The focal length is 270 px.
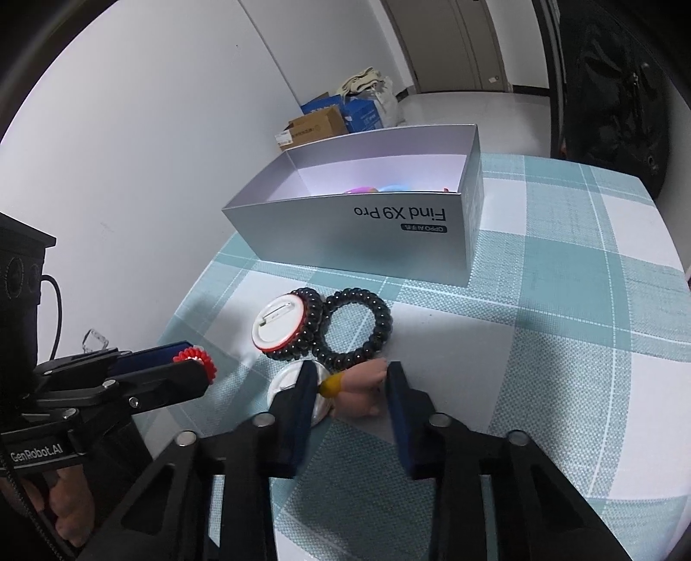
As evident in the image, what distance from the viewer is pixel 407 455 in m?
0.066

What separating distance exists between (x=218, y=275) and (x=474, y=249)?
23.5cm

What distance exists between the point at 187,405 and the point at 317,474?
120 mm

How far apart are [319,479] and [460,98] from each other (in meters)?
2.317

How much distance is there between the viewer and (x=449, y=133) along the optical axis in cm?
15.2

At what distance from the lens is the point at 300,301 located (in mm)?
162

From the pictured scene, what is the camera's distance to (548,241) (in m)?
0.137

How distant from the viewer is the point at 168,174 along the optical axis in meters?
0.694

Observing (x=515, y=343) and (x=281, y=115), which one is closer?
(x=515, y=343)

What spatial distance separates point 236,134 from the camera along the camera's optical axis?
0.853 metres

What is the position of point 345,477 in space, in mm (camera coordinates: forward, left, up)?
(104, 4, -82)

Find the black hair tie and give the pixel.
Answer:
(356, 330)

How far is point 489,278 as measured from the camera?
140 mm

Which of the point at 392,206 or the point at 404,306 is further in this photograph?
the point at 404,306

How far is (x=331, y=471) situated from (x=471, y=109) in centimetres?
196.1

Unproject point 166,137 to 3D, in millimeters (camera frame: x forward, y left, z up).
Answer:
(633, 656, 575)

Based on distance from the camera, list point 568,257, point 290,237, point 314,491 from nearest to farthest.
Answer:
1. point 314,491
2. point 568,257
3. point 290,237

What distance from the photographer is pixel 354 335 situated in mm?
151
